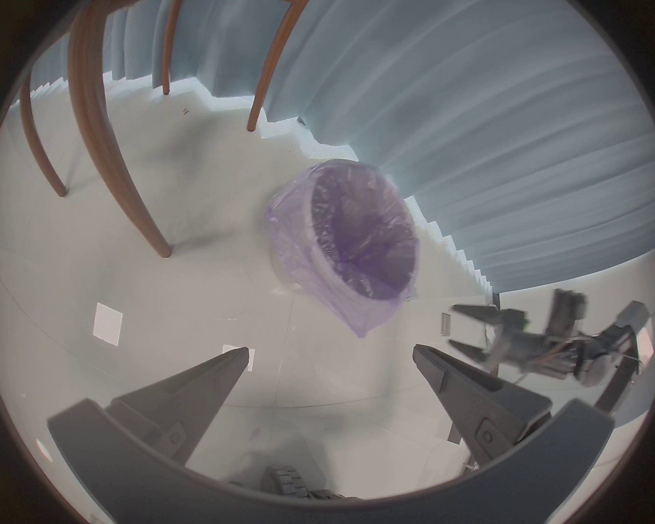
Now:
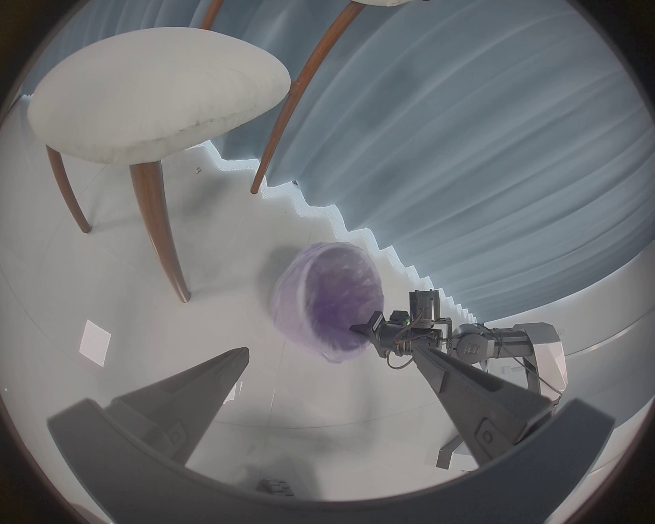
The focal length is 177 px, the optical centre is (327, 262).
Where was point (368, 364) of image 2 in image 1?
[391, 328]
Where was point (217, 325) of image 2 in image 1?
[206, 284]
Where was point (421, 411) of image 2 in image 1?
hidden
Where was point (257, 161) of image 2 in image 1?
[253, 94]
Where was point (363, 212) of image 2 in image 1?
[381, 153]
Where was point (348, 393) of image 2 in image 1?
[367, 363]
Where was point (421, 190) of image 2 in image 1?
[451, 126]
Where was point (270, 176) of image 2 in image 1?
[269, 109]
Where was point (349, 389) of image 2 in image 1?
[368, 358]
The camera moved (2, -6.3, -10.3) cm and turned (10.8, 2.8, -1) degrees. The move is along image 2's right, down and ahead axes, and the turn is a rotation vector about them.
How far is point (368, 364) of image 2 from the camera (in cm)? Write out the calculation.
Match in image 1: (391, 328)
Lens distortion: too large to triangulate
Depth ~ 64.0 cm
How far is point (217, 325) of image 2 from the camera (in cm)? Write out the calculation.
Match in image 1: (206, 284)
Lens distortion: too large to triangulate
Depth ~ 39.3 cm
